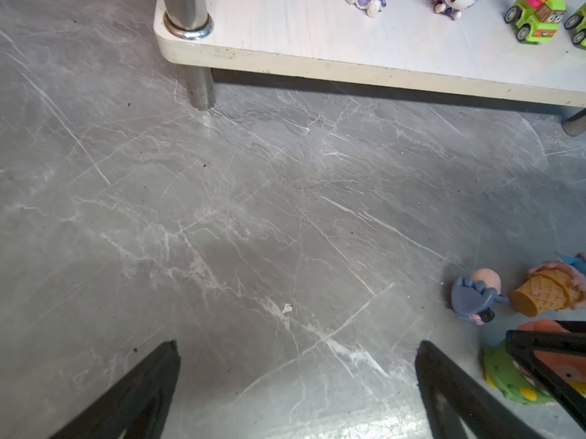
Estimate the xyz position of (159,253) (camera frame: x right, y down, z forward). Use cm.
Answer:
(-9.4, 2.2, 17.7)

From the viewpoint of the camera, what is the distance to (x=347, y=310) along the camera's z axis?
0.621ft

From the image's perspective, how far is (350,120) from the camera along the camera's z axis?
0.25 meters

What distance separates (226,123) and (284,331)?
0.17 m

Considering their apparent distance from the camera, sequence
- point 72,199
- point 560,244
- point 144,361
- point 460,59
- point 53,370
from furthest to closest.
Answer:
point 560,244
point 460,59
point 72,199
point 53,370
point 144,361

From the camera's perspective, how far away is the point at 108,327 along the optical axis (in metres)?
0.16

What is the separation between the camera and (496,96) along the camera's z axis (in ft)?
0.73

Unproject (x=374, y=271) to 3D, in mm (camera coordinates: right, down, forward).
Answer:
(67, 40, 203)

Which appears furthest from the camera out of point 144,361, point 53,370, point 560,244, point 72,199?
point 560,244

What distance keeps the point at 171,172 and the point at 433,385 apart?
0.669 ft

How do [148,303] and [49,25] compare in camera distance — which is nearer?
[148,303]

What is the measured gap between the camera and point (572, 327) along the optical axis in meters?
0.17

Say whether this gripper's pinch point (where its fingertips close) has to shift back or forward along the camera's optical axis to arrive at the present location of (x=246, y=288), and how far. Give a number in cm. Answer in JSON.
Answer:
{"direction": "forward", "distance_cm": 8.6}

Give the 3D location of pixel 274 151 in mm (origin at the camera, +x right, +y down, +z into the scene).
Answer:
(-17, -57, 221)

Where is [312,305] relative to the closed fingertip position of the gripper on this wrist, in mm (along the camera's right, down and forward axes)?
(14, 11, 90)

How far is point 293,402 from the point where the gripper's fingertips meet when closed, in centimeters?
9.3

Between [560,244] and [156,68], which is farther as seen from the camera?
[560,244]

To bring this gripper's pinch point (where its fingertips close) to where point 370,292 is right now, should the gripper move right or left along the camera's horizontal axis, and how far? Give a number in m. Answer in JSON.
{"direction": "right", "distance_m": 0.061}

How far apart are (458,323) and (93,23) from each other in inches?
16.10

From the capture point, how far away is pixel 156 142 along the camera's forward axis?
0.665ft

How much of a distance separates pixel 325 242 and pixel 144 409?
0.490ft

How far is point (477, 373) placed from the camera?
0.633 feet

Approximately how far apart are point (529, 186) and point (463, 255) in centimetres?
13.3

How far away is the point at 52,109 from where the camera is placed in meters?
0.20

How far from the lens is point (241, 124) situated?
0.22m

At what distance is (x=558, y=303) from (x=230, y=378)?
0.863 feet

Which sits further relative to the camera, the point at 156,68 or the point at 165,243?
the point at 156,68
